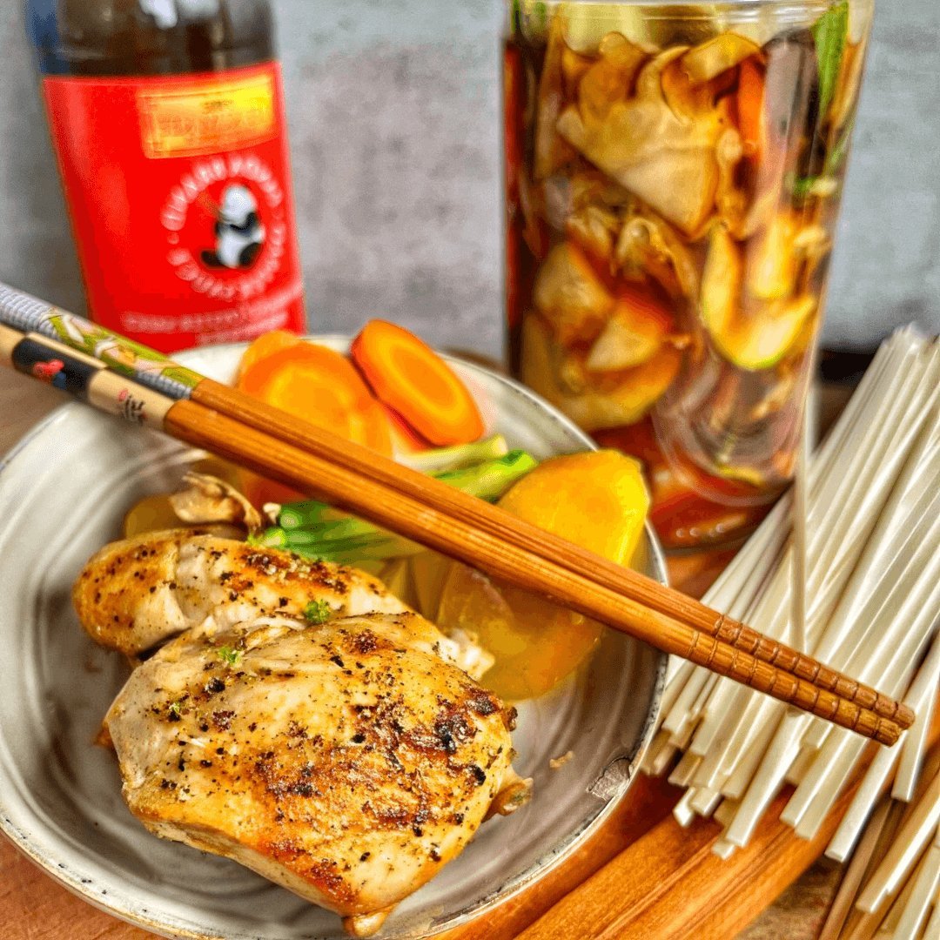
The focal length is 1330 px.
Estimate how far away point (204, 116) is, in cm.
35.4
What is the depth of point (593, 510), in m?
0.308
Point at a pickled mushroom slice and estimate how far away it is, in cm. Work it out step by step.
Pixel: (654, 149)
Edge pixels: (568, 107), (714, 199)
Apparent span = sqrt((714 - 568)^2 + (199 - 107)^2) = 173 px
Physical span: about 3.9 cm
Depth = focal length * physical span / apparent span = 1330 * 3.9 / 173 = 30.0 cm
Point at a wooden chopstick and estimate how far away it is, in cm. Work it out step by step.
Pixel: (502, 555)
Edge pixels: (169, 409), (896, 736)
Apparent span = sqrt((896 - 169)^2 + (736 - 409)^2) = 797 px
Physical span: about 17.2 cm
Depth = focal length * physical span / apparent span = 1330 * 17.2 / 797 = 28.7 cm
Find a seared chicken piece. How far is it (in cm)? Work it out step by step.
Pixel: (208, 586)
Edge pixels: (72, 591), (379, 583)
Apparent span = sqrt((379 - 72)^2 + (591 - 583)^2) = 307 px
Physical span: about 6.4 cm
Depth = focal length * physical span / apparent span = 1330 * 6.4 / 307 = 27.7 cm
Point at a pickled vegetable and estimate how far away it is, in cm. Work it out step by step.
Pixel: (533, 620)
Edge pixels: (486, 685), (614, 453)
Apparent span = sqrt((614 - 486)^2 + (685 - 453)^2) = 265 px
Physical span: about 6.1 cm
Depth = focal length * physical span / apparent span = 1330 * 6.1 / 265 = 30.6 cm
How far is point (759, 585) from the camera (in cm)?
33.3
